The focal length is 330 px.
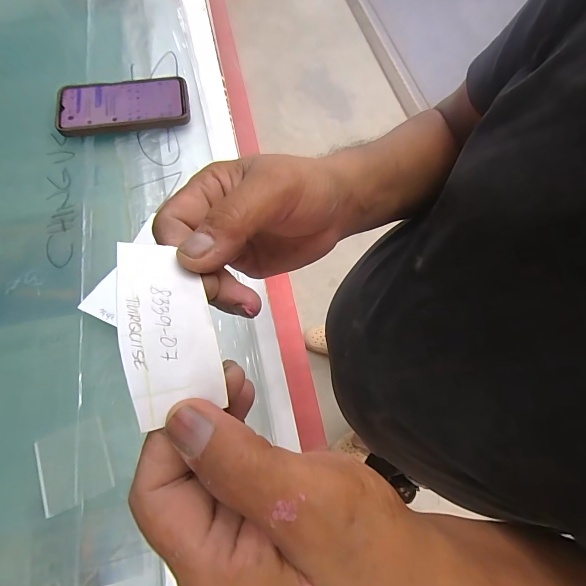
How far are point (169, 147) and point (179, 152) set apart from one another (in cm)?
1.4

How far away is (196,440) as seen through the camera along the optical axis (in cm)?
11.7

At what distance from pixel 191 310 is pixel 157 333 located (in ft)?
0.06

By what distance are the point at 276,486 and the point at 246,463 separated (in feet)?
0.04

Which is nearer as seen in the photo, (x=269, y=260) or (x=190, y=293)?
(x=190, y=293)

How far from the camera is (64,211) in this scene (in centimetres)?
38.5

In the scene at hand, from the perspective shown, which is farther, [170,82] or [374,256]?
[170,82]

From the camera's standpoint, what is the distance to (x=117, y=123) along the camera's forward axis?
0.42 m

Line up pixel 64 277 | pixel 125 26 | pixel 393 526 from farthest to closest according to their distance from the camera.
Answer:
1. pixel 125 26
2. pixel 64 277
3. pixel 393 526

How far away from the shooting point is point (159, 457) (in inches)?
4.76

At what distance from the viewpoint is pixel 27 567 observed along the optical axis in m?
0.29

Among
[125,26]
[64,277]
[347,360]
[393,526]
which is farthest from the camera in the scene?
[125,26]

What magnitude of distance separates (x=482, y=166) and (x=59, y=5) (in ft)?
2.52

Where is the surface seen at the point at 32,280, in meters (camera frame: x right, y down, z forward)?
(-0.290, -0.014, 0.365)

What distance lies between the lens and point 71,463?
0.968 ft

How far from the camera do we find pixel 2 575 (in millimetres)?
285

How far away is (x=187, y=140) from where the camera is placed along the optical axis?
1.424 feet

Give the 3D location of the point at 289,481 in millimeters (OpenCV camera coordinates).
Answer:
(-1, 64, 111)

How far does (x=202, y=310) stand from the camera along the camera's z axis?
0.478 feet

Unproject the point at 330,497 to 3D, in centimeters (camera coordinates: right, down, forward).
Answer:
(1.3, 6.9, 11.2)

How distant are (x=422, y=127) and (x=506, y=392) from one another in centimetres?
24.1

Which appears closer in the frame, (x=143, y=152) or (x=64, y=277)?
(x=64, y=277)

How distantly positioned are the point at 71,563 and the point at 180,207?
340 mm
